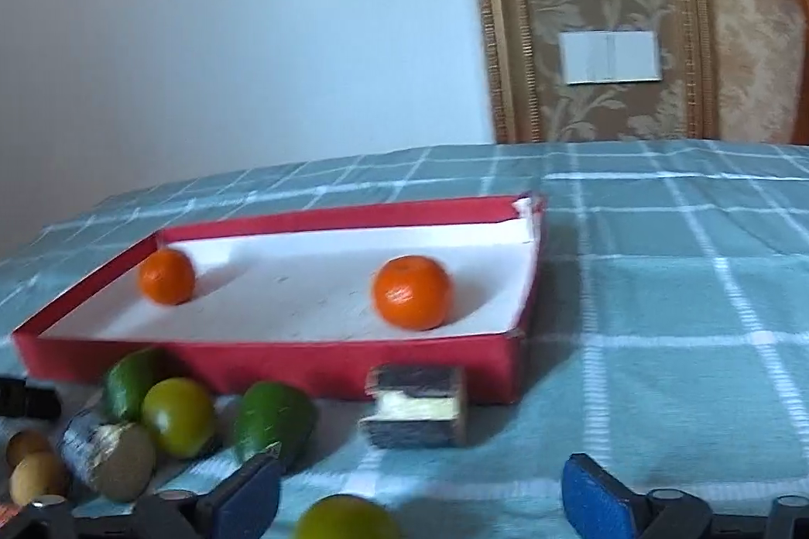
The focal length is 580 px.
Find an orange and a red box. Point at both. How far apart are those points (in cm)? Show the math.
Orange: pixel (411, 290), depth ≈ 29.8 cm
Red box: pixel (282, 296), depth ≈ 37.5 cm
Offset in the image plane ≈ 8.6 cm
Depth offset = 37.5 - 29.8 = 7.7 cm
Distance = √(offset in the image plane² + depth offset²) = √(8.6² + 7.7²) = 11.5 cm
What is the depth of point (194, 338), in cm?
34.1
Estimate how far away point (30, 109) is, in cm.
91.4
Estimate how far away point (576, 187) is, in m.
0.515
